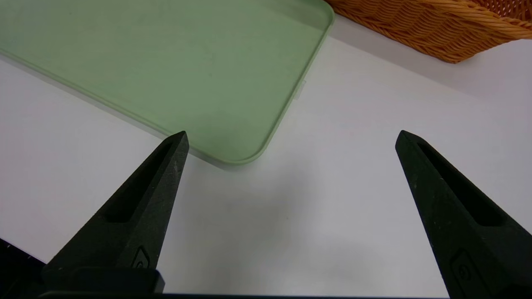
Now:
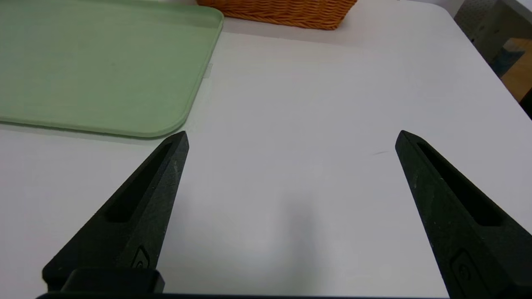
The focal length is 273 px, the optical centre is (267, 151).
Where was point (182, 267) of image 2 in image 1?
out of view
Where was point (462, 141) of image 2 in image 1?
out of view
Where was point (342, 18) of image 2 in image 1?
[471, 56]
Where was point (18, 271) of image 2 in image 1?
hidden
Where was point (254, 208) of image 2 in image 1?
[302, 268]
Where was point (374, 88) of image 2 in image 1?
[471, 162]
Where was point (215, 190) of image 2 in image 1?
[273, 237]
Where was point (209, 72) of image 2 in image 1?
[300, 91]
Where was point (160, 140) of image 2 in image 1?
[236, 164]
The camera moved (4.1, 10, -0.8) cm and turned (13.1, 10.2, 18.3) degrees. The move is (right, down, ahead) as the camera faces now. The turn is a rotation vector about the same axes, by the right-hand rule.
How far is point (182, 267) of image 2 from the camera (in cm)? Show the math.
Match in image 1: out of view, so can't triangulate
Depth by eye ≈ 19.2 cm
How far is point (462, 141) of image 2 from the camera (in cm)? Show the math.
Match in image 1: out of view, so can't triangulate
Depth by eye ≈ 29.4 cm
